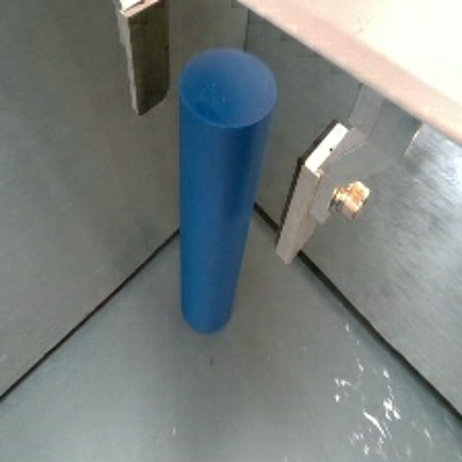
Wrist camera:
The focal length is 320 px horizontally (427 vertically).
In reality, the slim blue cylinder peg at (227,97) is 1.4 inches wide.
